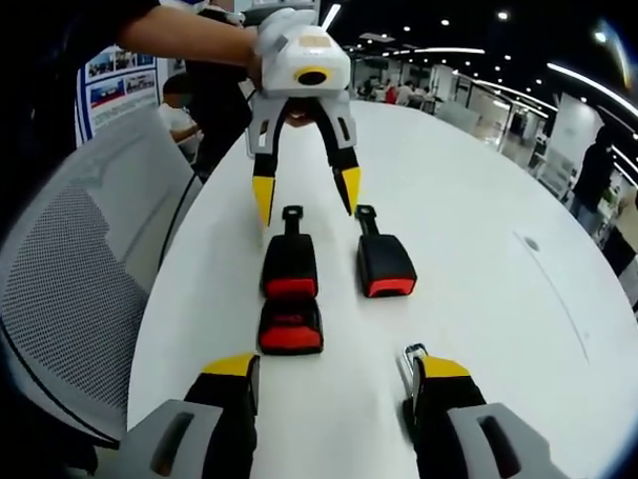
- camera to point [287, 291] distance pls
(in inches) Return JSON.
- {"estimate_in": 7.6}
- At what distance from the camera does point [465, 362] appear, in inches? Return JSON.
- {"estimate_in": 6.0}
- How far is point [156, 370] from where the picture was taken, in inches? Return JSON.
- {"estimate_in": 5.5}
- Distance between point [307, 150] and point [311, 340] please
(in inches) Return JSON.
- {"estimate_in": 18.0}
- Is point [307, 150] nearer the camera than point [190, 335], or is it the reverse? Return JSON.
- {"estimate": "point [190, 335]"}
- How far away does point [311, 340] sit from the point where this was shot, in inches? Return JSON.
- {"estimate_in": 6.2}
- Could you estimate how far point [412, 353] is from the camera, in inches? Return JSON.
- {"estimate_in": 6.5}
- I'm wondering how far point [156, 370] is from point [465, 362]. (in inches) Return JSON.
- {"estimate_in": 11.6}
